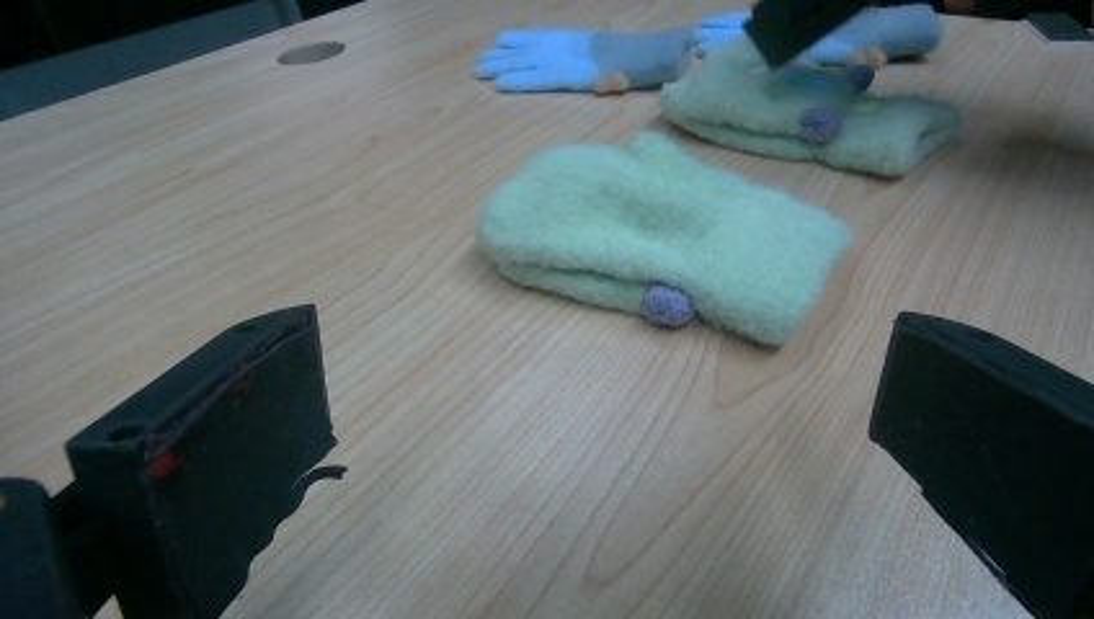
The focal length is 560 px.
If pixels are streamed from the bottom row upward, does the sock at pixel x=636, y=230 arrive after the fuzzy pale green glove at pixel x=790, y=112?
[a] no
[b] yes
a
If the image were cropped to keep only x < width / 2, would the fuzzy pale green glove be cut out?
[a] no
[b] yes
b
Using top-left origin pixel coordinates, which of the sock at pixel x=636, y=230 or the fuzzy pale green glove has the minimum vertical coordinate?
[a] the sock
[b] the fuzzy pale green glove
b
